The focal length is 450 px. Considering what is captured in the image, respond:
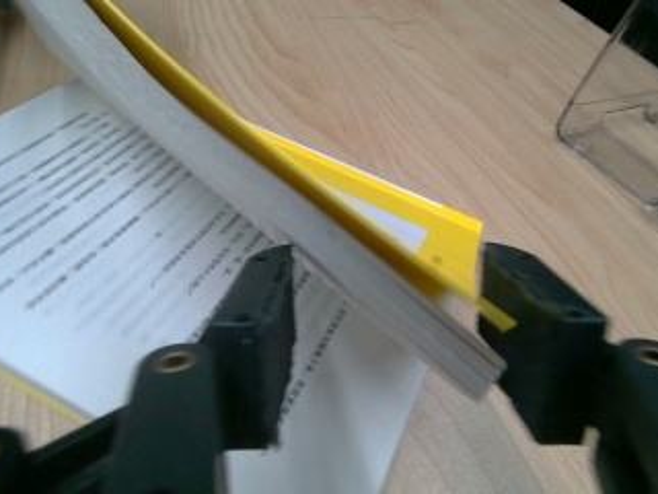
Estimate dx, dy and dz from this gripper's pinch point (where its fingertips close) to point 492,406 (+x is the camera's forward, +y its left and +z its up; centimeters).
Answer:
(4.7, -4.5, -5.1)

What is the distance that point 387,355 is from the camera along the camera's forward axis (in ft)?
0.55

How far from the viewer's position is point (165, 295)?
170 millimetres

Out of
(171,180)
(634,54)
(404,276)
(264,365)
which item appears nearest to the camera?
(264,365)

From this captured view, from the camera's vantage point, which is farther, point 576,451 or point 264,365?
point 576,451

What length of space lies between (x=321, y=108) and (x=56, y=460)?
0.24 metres

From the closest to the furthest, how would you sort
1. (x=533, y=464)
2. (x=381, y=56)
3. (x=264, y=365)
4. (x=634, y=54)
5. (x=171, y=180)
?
(x=264, y=365), (x=533, y=464), (x=171, y=180), (x=634, y=54), (x=381, y=56)

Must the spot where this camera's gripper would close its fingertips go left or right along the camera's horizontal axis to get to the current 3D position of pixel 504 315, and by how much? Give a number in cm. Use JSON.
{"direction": "right", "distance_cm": 2.0}

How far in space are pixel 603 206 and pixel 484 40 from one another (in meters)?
0.20

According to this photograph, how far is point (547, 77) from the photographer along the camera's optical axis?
34.7 centimetres

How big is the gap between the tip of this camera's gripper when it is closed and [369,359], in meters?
0.06

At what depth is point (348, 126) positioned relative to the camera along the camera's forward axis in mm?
262

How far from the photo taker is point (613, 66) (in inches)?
10.10

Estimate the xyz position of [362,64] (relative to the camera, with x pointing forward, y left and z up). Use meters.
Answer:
(0.315, -0.024, 0.129)

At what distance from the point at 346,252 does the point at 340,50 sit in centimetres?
27.2

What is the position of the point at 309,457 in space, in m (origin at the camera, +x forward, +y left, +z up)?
(0.140, 0.006, -0.066)

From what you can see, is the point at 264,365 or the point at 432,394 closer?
the point at 264,365

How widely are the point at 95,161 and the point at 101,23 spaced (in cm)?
9.9

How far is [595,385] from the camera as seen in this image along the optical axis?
7.1cm

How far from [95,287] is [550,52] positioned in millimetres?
398

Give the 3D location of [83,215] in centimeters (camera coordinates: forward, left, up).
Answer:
(18.7, 10.0, 1.3)

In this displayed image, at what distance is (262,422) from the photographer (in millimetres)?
74

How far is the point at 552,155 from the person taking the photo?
273 mm

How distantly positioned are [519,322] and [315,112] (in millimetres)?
213

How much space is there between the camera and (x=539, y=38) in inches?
15.78

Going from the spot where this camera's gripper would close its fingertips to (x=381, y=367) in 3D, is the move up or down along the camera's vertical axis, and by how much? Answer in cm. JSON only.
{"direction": "down", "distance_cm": 3.8}
